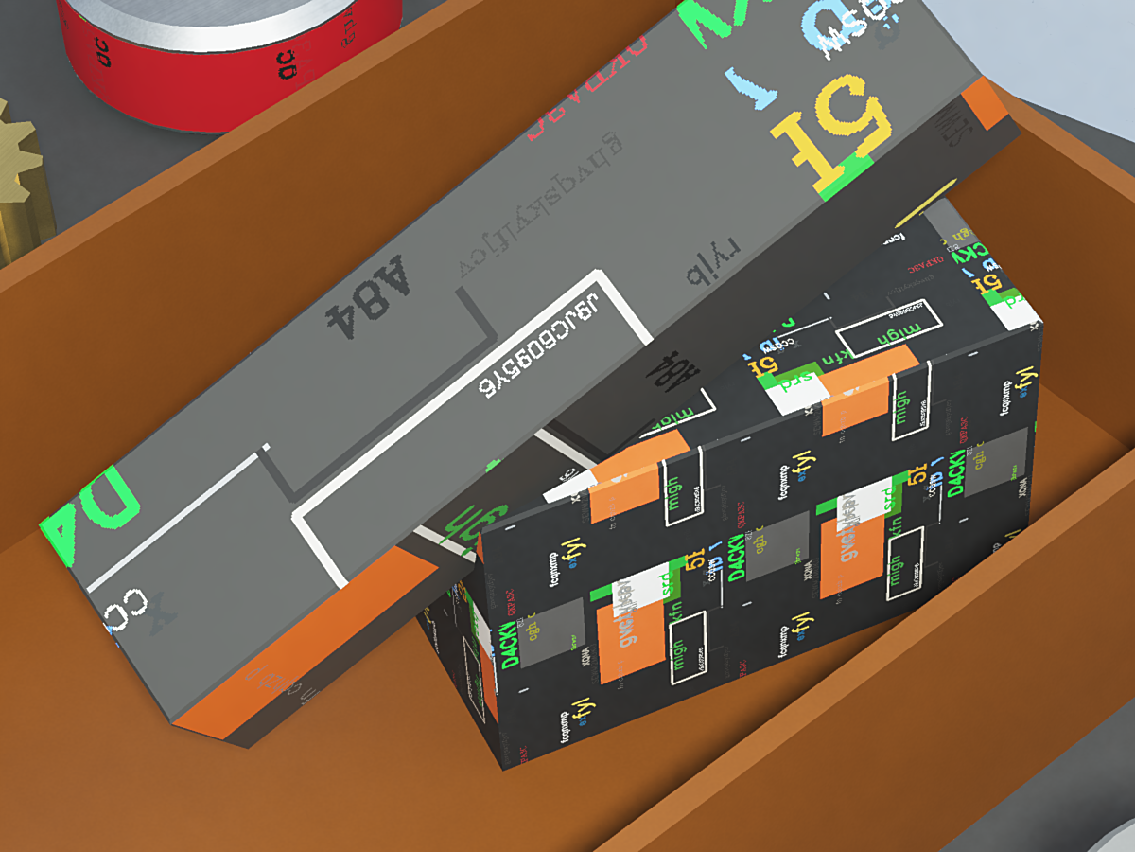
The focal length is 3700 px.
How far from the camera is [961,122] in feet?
2.248

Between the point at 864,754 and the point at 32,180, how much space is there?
0.272m

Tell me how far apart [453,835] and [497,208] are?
0.453 feet

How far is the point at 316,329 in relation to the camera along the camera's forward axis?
70.1cm

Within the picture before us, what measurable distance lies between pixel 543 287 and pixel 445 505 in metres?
0.044

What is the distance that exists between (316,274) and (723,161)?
0.564 feet

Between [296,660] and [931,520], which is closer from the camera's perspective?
[296,660]

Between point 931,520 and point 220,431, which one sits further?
point 931,520

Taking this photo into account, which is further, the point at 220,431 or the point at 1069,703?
the point at 1069,703

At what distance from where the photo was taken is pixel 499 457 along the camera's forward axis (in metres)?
0.685

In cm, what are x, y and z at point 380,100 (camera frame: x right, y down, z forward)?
(-4.1, -7.1, 81.3)

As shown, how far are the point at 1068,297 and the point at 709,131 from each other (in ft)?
0.484

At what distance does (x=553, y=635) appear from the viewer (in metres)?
0.740

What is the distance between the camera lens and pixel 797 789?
69.1 cm

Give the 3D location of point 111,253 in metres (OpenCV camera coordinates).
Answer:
(-0.096, -0.036, 0.780)

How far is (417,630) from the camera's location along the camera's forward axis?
791 mm

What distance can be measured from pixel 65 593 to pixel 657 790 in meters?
0.140

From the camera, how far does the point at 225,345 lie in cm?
82.4

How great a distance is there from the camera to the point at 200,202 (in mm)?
791

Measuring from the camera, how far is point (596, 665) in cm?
75.3

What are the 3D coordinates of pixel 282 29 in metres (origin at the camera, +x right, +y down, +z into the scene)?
(-0.068, -0.094, 0.878)
